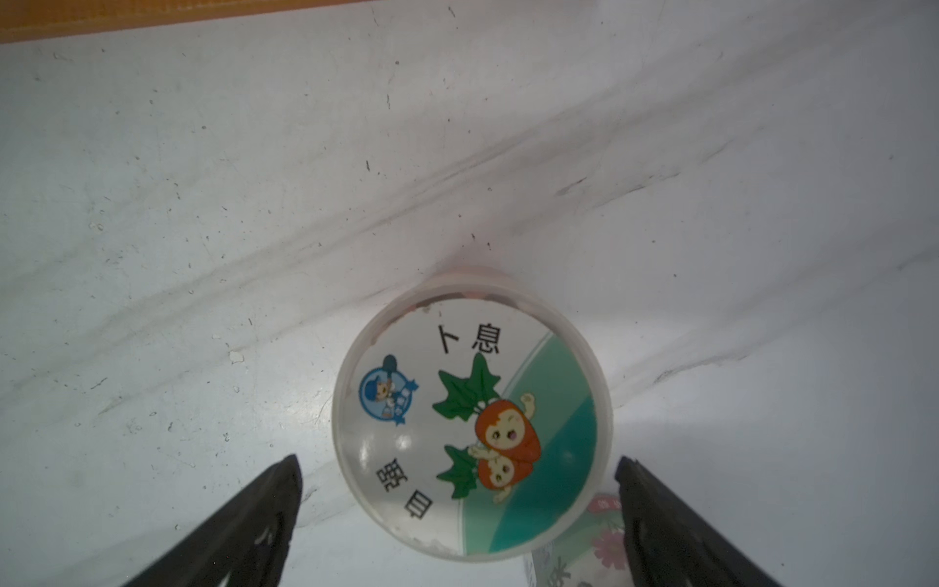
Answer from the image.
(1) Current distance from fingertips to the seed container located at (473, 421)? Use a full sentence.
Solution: Right now, the seed container located at (473, 421) is 0.016m from the gripper tips.
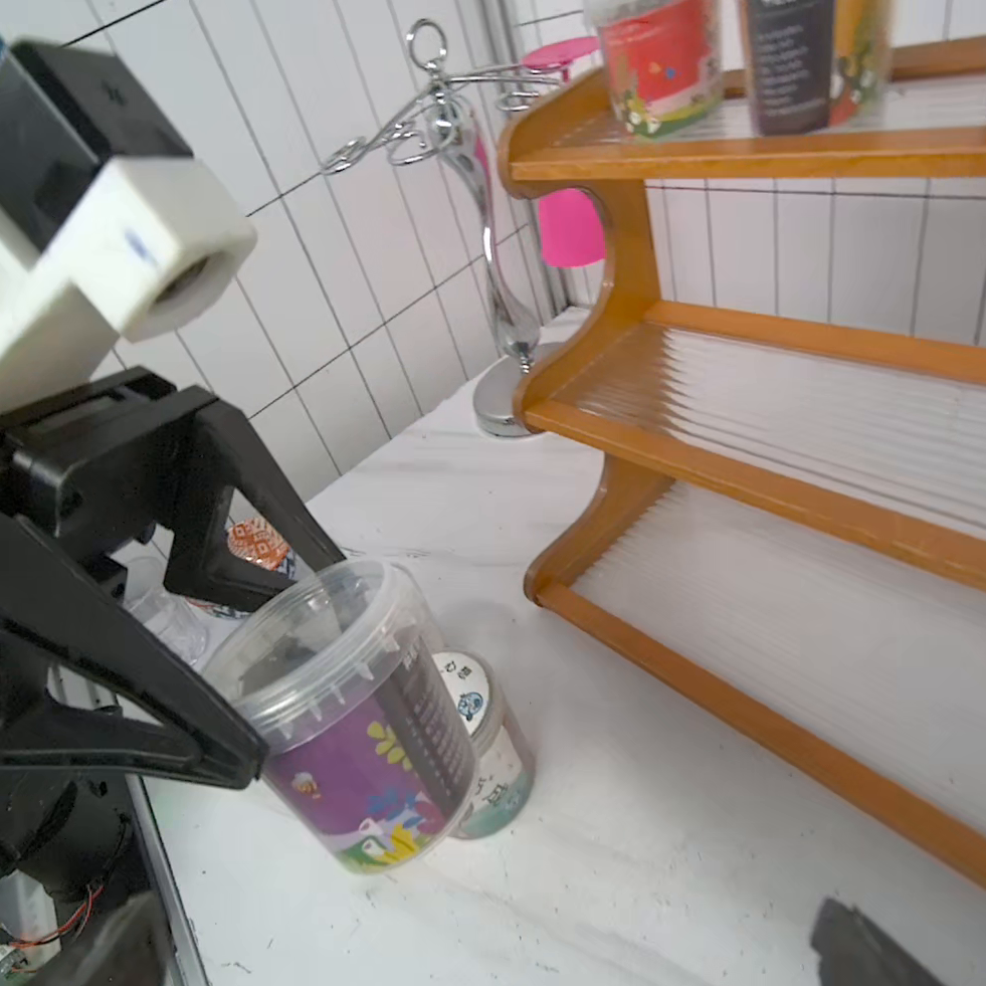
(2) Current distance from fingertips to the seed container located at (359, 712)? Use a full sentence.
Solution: Right now, the seed container located at (359, 712) is 0.068m from the gripper tips.
